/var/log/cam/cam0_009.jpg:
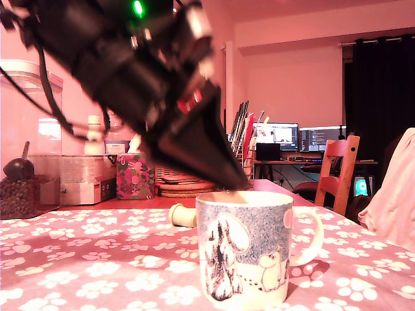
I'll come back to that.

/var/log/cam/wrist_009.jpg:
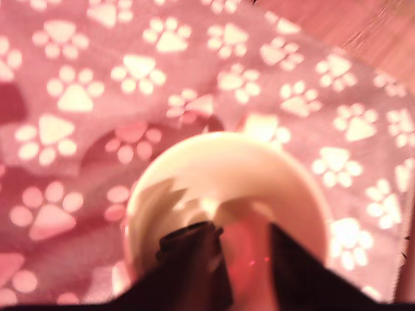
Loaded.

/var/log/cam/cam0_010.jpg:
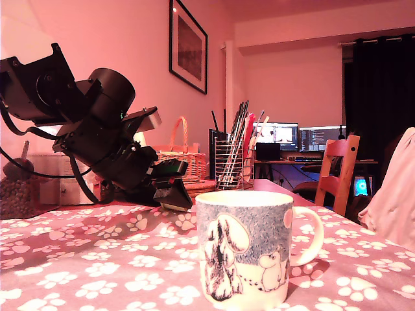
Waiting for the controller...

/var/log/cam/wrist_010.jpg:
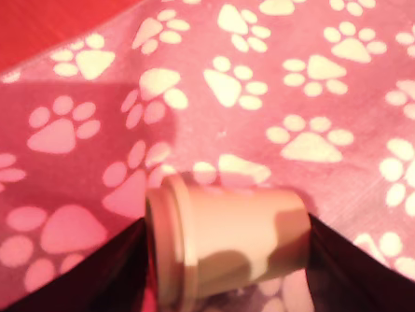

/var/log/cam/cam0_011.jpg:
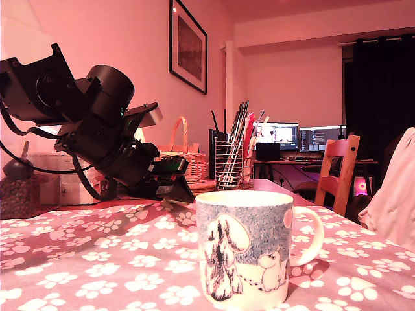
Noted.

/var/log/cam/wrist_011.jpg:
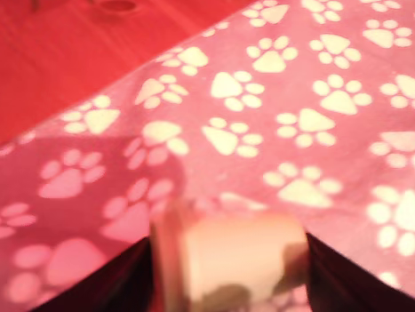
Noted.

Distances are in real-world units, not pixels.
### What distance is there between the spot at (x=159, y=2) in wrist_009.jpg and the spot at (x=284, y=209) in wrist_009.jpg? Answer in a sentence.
As the crow flies, the spot at (x=159, y=2) in wrist_009.jpg to the spot at (x=284, y=209) in wrist_009.jpg is 186 mm.

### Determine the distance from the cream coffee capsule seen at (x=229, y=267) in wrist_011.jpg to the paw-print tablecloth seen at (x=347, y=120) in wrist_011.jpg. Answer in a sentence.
The distance of the cream coffee capsule seen at (x=229, y=267) in wrist_011.jpg from the paw-print tablecloth seen at (x=347, y=120) in wrist_011.jpg is about 148 mm.

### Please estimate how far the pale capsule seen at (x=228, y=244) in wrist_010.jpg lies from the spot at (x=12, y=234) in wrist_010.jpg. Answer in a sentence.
The estimated distance from the spot at (x=12, y=234) in wrist_010.jpg to the pale capsule seen at (x=228, y=244) in wrist_010.jpg is 97 mm.

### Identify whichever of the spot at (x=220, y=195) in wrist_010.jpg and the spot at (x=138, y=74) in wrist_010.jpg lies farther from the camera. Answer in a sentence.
Ranking the spot at (x=220, y=195) in wrist_010.jpg and the spot at (x=138, y=74) in wrist_010.jpg by depth, the farther comes out as the spot at (x=138, y=74) in wrist_010.jpg.

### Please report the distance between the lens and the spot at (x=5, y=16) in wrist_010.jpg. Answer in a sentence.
The scene depth at the spot at (x=5, y=16) in wrist_010.jpg is 221 mm.

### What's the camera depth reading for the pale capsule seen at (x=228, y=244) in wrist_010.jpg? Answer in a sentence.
The pale capsule seen at (x=228, y=244) in wrist_010.jpg appears at a camera distance of 104 mm.

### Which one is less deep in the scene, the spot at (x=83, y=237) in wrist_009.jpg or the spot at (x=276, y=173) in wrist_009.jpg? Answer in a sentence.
Of the two, the spot at (x=83, y=237) in wrist_009.jpg and the spot at (x=276, y=173) in wrist_009.jpg, the one nearest the camera is the spot at (x=276, y=173) in wrist_009.jpg.

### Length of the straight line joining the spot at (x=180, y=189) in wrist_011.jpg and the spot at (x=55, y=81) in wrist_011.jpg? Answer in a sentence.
Measured in 3D, the distance from the spot at (x=180, y=189) in wrist_011.jpg to the spot at (x=55, y=81) in wrist_011.jpg is 109 mm.

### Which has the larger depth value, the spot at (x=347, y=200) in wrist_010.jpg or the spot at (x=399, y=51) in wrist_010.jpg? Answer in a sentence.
Of the spot at (x=347, y=200) in wrist_010.jpg and the spot at (x=399, y=51) in wrist_010.jpg, the one with the larger depth is the spot at (x=399, y=51) in wrist_010.jpg.

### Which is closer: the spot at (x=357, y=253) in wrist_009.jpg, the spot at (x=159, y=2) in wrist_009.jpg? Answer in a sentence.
For the spot at (x=357, y=253) in wrist_009.jpg versus the spot at (x=159, y=2) in wrist_009.jpg, closer to the camera is the spot at (x=357, y=253) in wrist_009.jpg.

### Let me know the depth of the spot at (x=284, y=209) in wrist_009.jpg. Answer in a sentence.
The scene depth at the spot at (x=284, y=209) in wrist_009.jpg is 165 mm.

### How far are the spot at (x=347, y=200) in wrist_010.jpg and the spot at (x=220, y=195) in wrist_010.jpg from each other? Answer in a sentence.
Between the spot at (x=347, y=200) in wrist_010.jpg and the spot at (x=220, y=195) in wrist_010.jpg, the distance is 87 mm.

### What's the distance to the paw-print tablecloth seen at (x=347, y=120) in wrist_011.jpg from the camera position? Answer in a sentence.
From the lens, the paw-print tablecloth seen at (x=347, y=120) in wrist_011.jpg is about 223 mm away.

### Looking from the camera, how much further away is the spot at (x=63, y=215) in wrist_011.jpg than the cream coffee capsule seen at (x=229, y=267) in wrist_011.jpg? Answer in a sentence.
The spot at (x=63, y=215) in wrist_011.jpg is farther from the camera than the cream coffee capsule seen at (x=229, y=267) in wrist_011.jpg by 79 mm.

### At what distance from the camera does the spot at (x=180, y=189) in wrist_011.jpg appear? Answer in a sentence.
Judging by eye, the spot at (x=180, y=189) in wrist_011.jpg is 193 mm from the camera.

